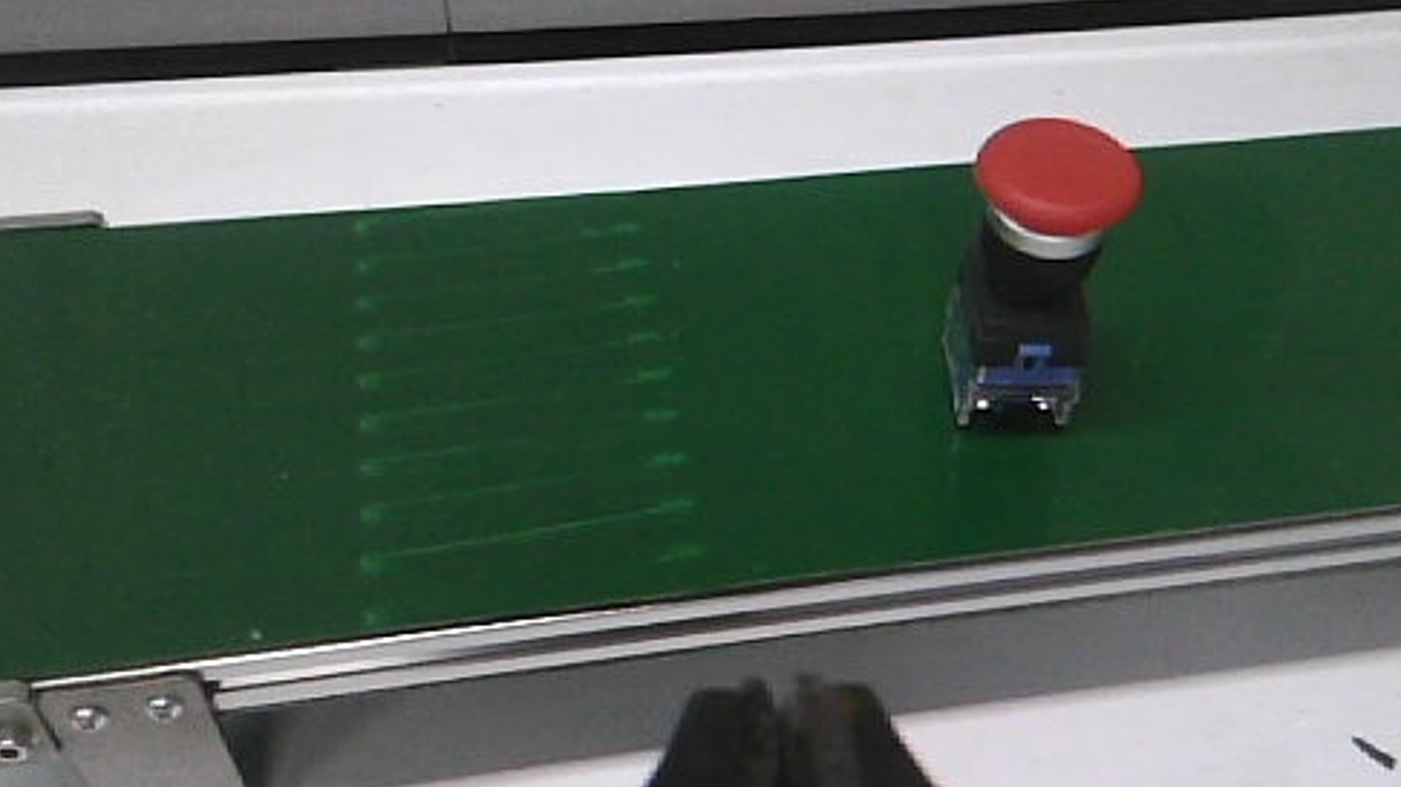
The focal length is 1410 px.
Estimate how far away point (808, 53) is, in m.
0.589
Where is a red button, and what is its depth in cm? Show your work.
Pixel: (1059, 177)
Edge pixels: (978, 177), (1140, 177)
Size in the image = 1140 - 978 = 162 px
Real size ≈ 3.5 cm
Depth = focal length * real size / size in the image = 1410 * 3.5 / 162 = 30.5 cm
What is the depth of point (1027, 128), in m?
0.319
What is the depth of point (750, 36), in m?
0.594
